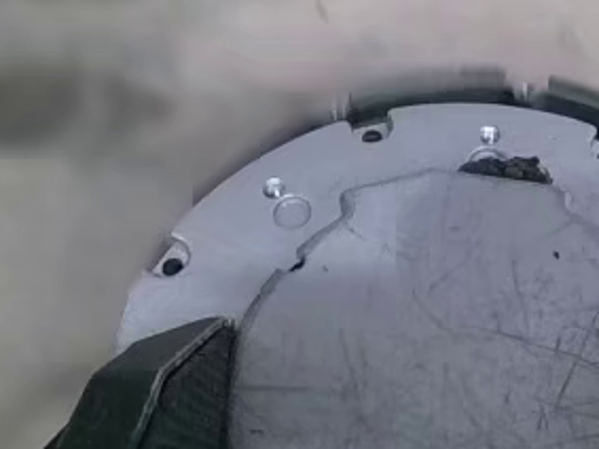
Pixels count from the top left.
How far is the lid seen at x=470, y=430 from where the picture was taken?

9.1cm

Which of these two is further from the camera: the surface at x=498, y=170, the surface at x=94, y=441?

The surface at x=498, y=170

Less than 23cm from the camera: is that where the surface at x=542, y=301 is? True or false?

True

